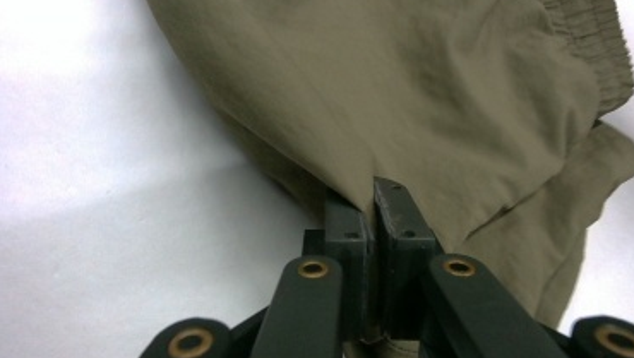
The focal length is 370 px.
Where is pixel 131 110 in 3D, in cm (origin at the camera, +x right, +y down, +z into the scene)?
(-7.1, -2.6, 14.6)

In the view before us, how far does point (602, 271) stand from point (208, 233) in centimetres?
22.9

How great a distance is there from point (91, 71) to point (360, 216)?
0.122m

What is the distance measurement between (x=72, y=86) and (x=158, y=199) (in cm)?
5.3

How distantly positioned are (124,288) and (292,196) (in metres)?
0.069

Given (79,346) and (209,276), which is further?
(209,276)

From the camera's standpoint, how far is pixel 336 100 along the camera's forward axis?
0.562 feet

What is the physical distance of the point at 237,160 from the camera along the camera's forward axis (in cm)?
15.5

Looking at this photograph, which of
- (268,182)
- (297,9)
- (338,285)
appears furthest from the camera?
(297,9)

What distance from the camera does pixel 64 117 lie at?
0.446 feet

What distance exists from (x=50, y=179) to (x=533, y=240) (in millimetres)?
202

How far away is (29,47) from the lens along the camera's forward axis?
0.460ft

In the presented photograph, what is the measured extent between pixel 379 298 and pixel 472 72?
14.6 centimetres

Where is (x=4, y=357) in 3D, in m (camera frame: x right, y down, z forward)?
(-0.088, 0.050, 0.107)

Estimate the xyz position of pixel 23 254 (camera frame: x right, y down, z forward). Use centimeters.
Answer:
(-9.0, 2.3, 11.7)

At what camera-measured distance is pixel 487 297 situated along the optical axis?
0.201ft

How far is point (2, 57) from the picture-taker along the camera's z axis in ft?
0.445

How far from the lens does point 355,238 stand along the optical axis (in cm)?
8.0

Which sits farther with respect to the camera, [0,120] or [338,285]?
[0,120]

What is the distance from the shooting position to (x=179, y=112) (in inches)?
6.01

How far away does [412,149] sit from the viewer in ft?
0.570

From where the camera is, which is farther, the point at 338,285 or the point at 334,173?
the point at 334,173

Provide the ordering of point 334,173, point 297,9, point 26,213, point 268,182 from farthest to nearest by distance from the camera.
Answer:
point 297,9 > point 268,182 > point 26,213 > point 334,173
